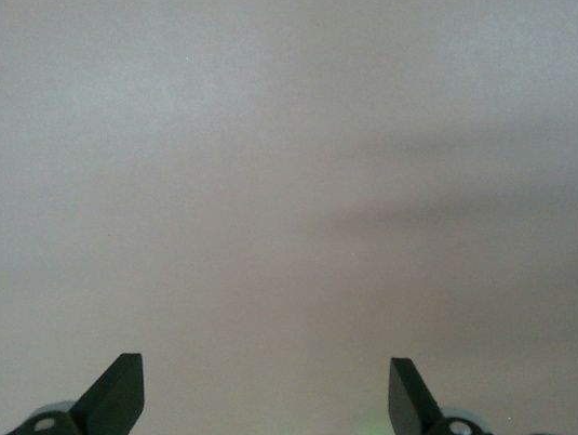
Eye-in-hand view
Checking: how far is the spot at pixel (387, 267) from my camera right now?
Answer:
around 60.9cm
Could you estimate how far the spot at pixel (295, 242) is from the camera?
Answer:
around 60.3cm
Give the depth of the spot at pixel (24, 347) relative to the camera.
Answer:
around 65.4cm
Distance, the spot at pixel (101, 95) to the spot at pixel (38, 140)?
Answer:
around 11.1cm
Distance of the spot at pixel (164, 156) from the lens?
Answer:
around 57.8cm
camera to the spot at pixel (140, 118) distance pls
Answer:
around 56.6cm
Estimate the distance from the camera to the spot at pixel (38, 140).
Answer:
around 57.6cm
